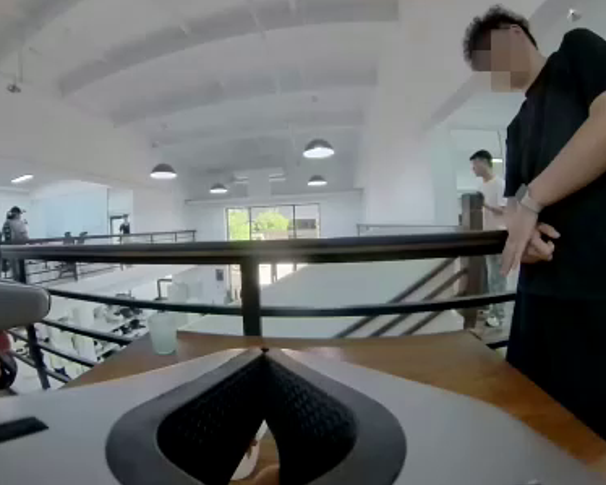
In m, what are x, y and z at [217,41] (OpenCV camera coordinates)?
(-1.047, -2.636, 2.499)

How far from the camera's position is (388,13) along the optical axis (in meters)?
2.361

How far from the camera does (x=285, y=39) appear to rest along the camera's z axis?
2705 millimetres

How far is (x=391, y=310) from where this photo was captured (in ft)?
2.587

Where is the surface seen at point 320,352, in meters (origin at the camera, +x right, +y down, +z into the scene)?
(0.048, 0.289, 0.622)

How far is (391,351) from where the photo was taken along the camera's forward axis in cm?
61.4

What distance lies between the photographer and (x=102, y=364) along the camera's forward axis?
47.3 centimetres

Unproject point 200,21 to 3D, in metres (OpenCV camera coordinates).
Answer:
(-1.177, -2.688, 2.161)

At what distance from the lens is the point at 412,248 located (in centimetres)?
72.9

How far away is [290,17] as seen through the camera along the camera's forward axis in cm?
236.6

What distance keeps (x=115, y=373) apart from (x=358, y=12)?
12.808 ft

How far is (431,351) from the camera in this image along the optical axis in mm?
595

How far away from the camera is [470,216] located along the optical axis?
6.699 ft
